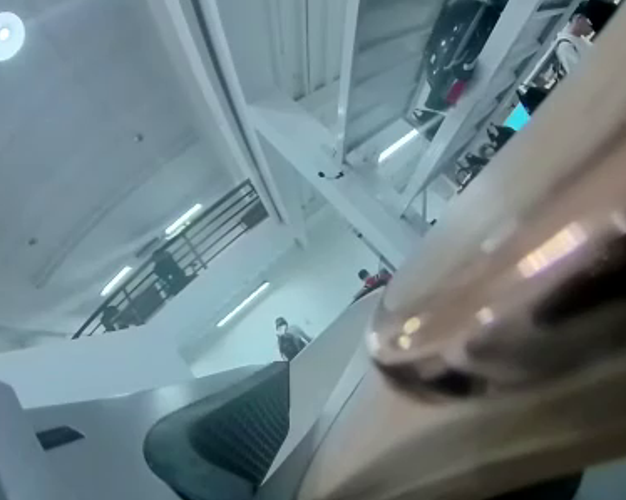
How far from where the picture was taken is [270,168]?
7.761 feet

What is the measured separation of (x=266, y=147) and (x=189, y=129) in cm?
370.3

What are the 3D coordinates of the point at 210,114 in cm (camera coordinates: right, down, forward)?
(-194.9, -241.6, 424.2)

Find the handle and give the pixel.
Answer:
[618, 229]

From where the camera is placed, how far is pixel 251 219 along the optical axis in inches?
169.00

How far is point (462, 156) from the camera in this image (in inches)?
50.76

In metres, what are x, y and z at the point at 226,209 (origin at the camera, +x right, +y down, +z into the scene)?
(-1.478, -0.670, 4.296)

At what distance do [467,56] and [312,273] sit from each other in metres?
4.296

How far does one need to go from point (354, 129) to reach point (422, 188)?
45.7cm

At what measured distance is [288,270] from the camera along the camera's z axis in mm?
4668

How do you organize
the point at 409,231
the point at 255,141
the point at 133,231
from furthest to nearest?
the point at 133,231
the point at 255,141
the point at 409,231

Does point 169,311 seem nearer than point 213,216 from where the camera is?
Yes

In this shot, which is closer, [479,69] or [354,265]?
[479,69]

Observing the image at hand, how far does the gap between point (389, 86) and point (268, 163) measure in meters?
1.459

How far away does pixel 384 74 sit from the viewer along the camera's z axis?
37.07 inches

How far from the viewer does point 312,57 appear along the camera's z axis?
188.4 centimetres

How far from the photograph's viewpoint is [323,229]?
191.07 inches

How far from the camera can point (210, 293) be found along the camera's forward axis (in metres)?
3.960
